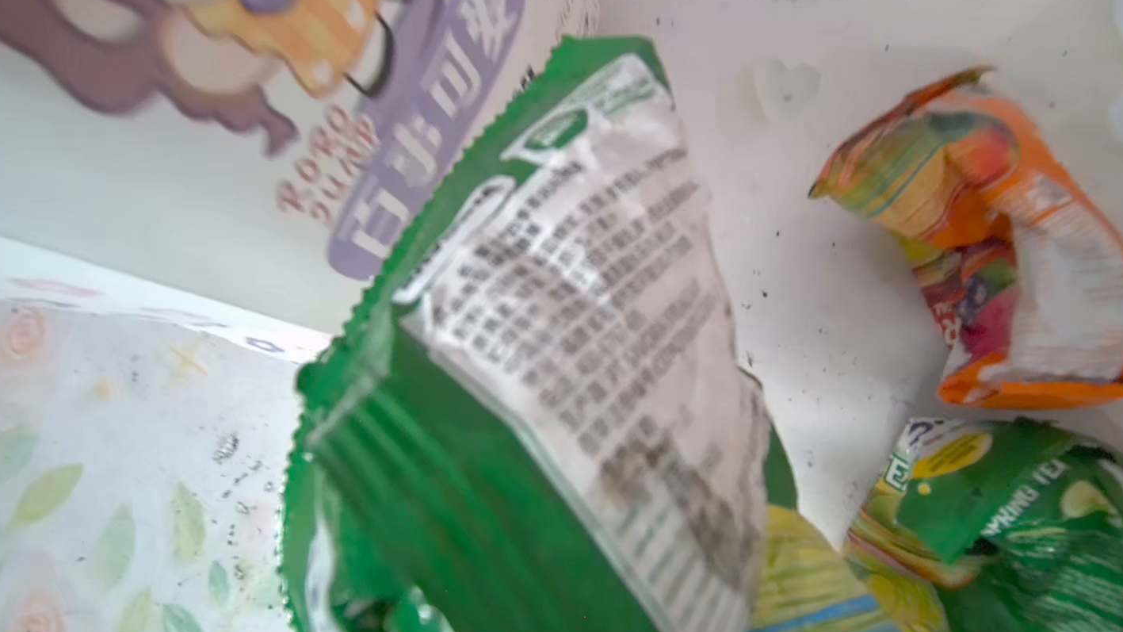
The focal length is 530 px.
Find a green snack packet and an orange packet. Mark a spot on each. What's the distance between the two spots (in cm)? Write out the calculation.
Green snack packet: at (996, 509), depth ≈ 16.2 cm
Orange packet: at (1033, 285), depth ≈ 15.9 cm
Offset in the image plane ≈ 6.4 cm
Depth offset = 16.2 - 15.9 = 0.3 cm
Straight-line distance = √(offset in the image plane² + depth offset²) = √(6.4² + 0.3²) = 6.4 cm
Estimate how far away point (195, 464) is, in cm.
31.3
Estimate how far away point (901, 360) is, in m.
0.24
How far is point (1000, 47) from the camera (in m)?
0.25
